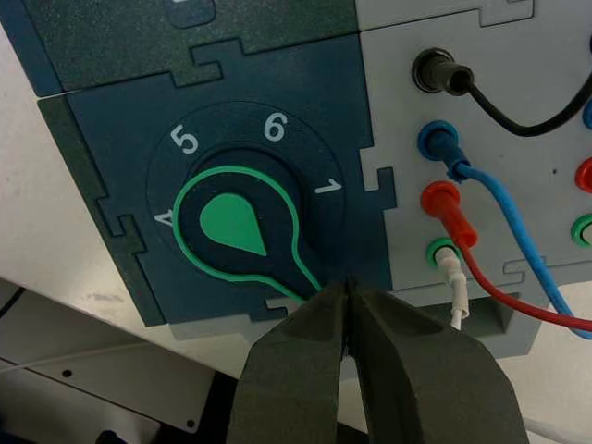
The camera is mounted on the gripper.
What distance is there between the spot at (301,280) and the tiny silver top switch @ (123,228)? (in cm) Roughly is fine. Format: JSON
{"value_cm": null}

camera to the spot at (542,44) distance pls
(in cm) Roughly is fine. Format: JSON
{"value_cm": 12}

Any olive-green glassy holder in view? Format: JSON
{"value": false}

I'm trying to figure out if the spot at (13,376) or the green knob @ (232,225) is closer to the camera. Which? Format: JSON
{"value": "green knob @ (232,225)"}

